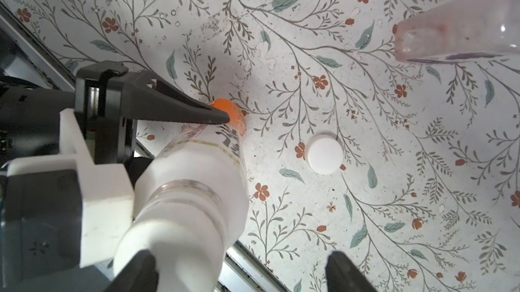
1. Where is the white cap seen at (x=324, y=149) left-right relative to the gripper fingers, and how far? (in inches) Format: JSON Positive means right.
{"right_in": 3}
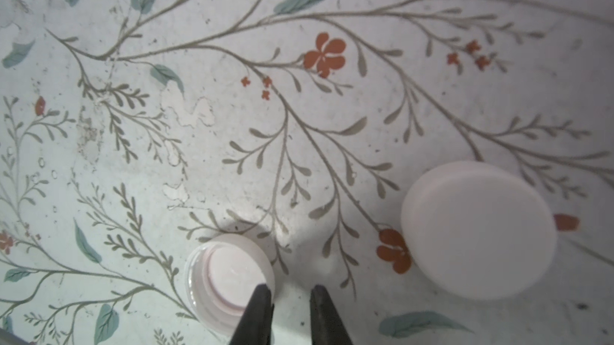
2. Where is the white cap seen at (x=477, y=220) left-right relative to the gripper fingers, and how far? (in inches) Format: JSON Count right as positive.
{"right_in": 2}
